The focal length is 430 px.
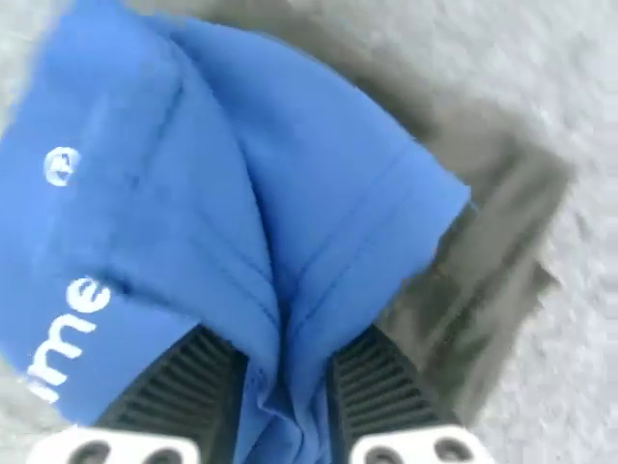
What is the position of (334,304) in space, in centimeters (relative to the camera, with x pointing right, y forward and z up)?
(0.4, 10.8, -1.8)

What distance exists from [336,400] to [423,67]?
142mm

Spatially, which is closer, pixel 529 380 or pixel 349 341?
pixel 349 341

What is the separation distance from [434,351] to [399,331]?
0.047 feet

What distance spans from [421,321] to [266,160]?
8.6cm

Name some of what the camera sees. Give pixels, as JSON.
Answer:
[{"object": "blue shirt", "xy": [194, 193]}]

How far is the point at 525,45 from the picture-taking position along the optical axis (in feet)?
0.580

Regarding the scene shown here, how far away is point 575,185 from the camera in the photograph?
0.177m

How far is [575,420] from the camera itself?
180 millimetres

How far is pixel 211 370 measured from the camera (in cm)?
9.6

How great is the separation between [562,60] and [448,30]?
47 mm

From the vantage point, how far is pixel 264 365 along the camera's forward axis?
0.112 metres

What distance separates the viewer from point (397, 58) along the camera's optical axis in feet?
0.591

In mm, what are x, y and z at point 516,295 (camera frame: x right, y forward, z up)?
(71, 157, -23)

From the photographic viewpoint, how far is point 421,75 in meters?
0.180

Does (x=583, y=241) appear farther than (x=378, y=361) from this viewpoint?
Yes

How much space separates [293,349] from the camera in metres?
0.114
